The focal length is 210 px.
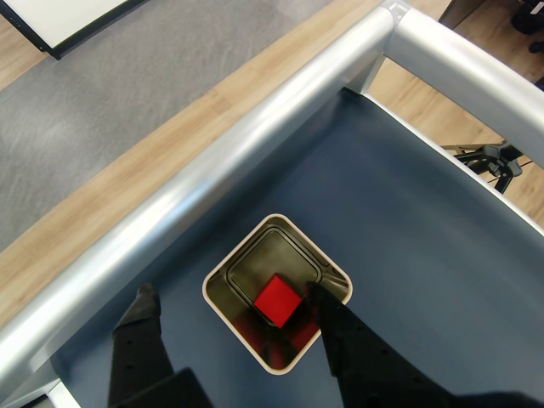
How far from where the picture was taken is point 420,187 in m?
0.208

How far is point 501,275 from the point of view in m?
0.196

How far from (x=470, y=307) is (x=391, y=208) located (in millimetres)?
116

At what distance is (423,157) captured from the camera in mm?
212

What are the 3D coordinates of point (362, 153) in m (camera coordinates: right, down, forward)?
(0.098, -0.051, 0.211)

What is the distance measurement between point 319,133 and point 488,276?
0.212 metres

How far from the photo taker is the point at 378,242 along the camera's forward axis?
20.2 cm

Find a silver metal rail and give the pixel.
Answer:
[254,144]

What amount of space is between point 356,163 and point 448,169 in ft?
0.303

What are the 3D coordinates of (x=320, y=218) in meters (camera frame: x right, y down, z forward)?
(0.053, 0.014, 0.205)

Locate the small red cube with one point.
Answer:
(279, 301)

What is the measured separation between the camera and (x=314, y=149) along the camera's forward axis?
21.1 centimetres

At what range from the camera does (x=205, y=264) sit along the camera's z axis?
20.1 cm

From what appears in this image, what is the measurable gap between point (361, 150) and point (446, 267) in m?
0.138

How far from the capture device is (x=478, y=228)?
0.201 meters

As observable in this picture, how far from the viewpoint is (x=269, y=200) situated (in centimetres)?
20.6
